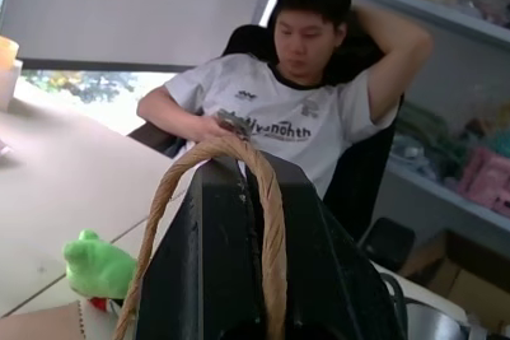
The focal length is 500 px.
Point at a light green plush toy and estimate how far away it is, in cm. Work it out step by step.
Pixel: (98, 266)
Edge pixels: (80, 293), (111, 245)
Size in pixels = √((111 − 80)² + (293 − 245)²) = 57 px
Actual size ≈ 4.1 cm
Distance = focal length × actual size / size in pixels = 500 × 4.1 / 57 = 36.0 cm
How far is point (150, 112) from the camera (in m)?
1.233
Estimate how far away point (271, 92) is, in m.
1.132
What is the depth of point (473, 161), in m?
1.501
